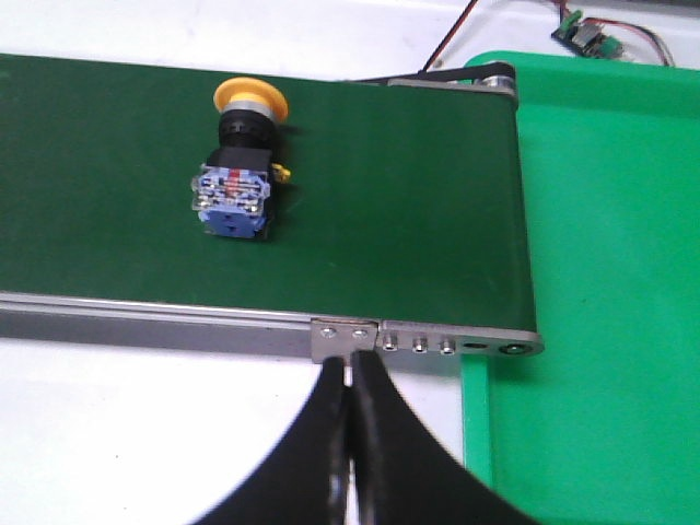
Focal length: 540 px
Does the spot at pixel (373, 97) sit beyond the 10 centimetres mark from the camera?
Yep.
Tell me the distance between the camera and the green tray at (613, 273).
34.6 centimetres.
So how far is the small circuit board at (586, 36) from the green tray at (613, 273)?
20.5 centimetres.
